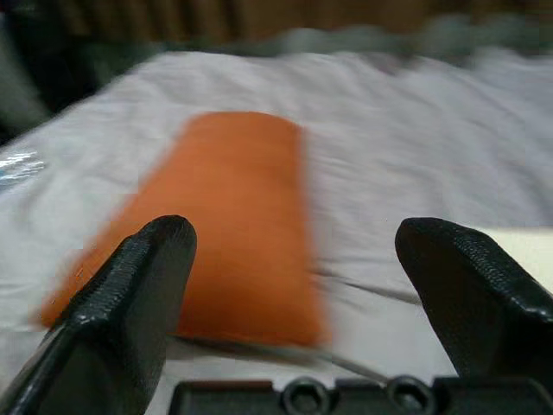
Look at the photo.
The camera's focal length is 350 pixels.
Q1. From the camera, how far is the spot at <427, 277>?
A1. Somewhere near 0.090 metres.

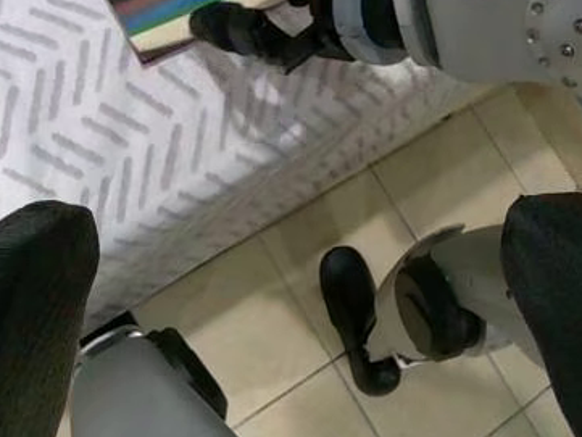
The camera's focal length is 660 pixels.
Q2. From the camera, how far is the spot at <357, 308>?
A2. Somewhere near 0.829 metres.

